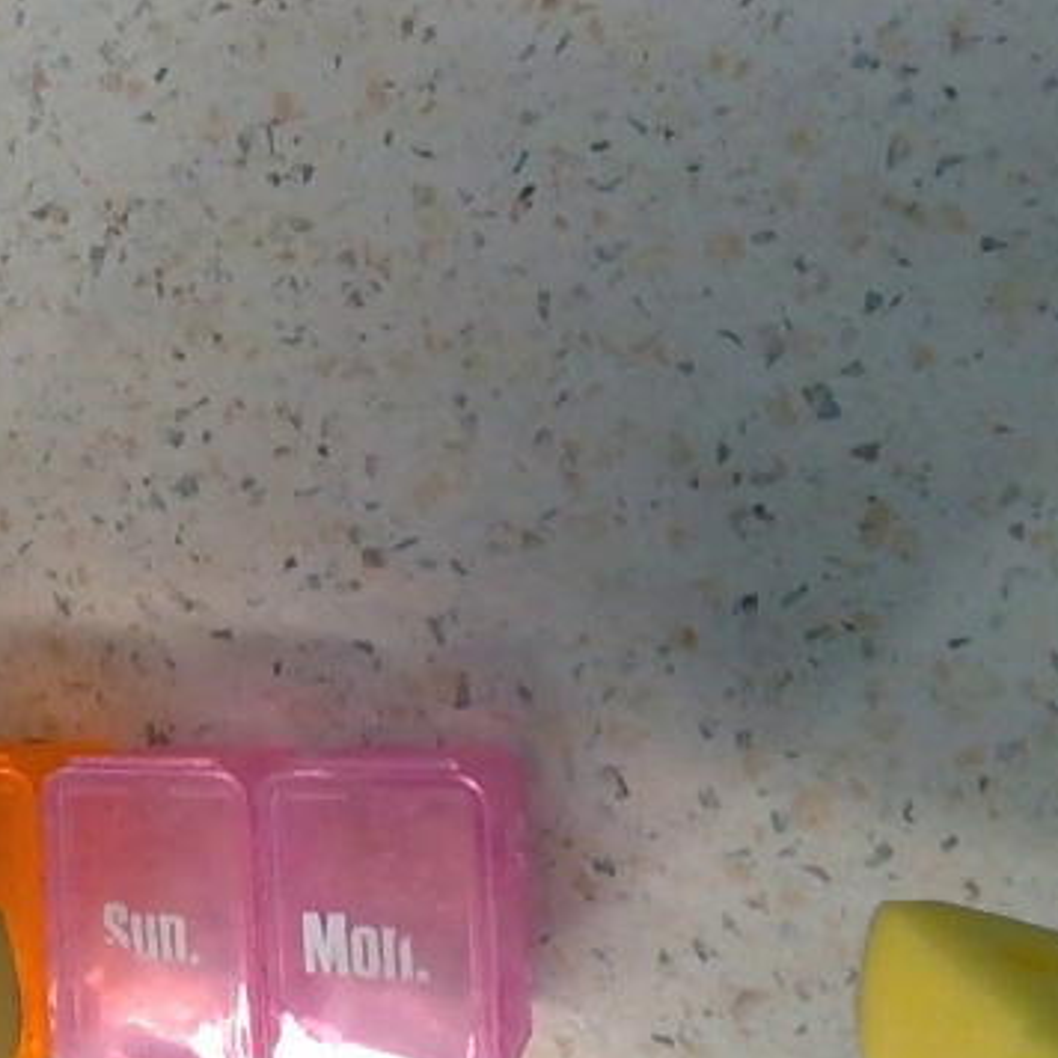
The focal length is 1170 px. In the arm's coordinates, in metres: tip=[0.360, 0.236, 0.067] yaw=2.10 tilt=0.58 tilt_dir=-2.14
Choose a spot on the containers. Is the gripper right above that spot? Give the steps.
Containers: at (206, 952)
Going straight down, the gripper lands at: (543, 849)
Gap right in the picture ≈ -0.038 m
Gap up in the picture ≈ -0.011 m
Picture right, in the arm's axes = (cos(yaw), sin(yaw)) = (cos(2.10), sin(2.10)) = (-0.505, 0.863)
Picture up, in the arm's axes = (-sin(yaw), cos(yaw)) = (-0.863, -0.505)
Move = gap right * picture right + gap up * picture up = -0.038 * (-0.505, 0.863) + (-0.011) * (-0.863, -0.505) = (0.029, -0.027) m
Goal = tip + move = (0.360, 0.236) + (0.029, -0.027) = (0.389, 0.209) m
Distance to move = sqrt(0.029^2 + (-0.027)^2) = 0.040 m
Lined up (within 0.02 m)? 0.040 >= 0.02, so no
